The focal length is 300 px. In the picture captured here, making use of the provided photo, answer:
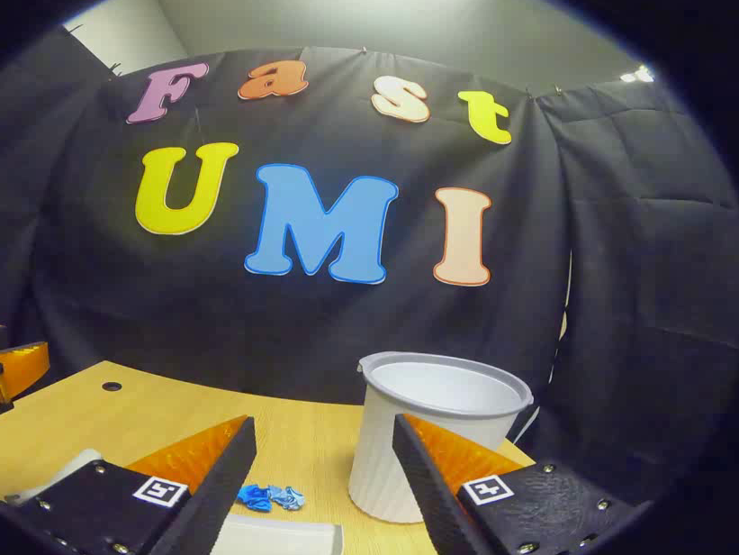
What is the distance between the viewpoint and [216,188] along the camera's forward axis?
2.289 feet

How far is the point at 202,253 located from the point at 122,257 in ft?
0.872

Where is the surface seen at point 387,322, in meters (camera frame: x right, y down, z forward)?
(0.048, 0.127, 0.757)

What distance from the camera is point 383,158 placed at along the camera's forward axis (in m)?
0.784

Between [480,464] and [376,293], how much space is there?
66.3cm

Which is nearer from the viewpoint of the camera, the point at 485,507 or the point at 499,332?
the point at 485,507

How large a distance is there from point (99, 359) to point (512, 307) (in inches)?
50.47

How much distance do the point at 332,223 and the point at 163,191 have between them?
500mm

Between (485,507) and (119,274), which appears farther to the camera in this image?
(119,274)

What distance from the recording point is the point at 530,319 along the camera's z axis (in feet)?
2.681

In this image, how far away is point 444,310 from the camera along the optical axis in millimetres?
781

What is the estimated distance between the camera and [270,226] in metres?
0.717

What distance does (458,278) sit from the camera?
792mm

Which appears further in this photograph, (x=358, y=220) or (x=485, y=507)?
(x=358, y=220)

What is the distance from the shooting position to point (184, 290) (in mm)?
669

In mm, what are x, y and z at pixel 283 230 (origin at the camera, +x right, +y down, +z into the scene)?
(-212, -141, 723)

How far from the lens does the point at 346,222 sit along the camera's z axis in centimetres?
75.2
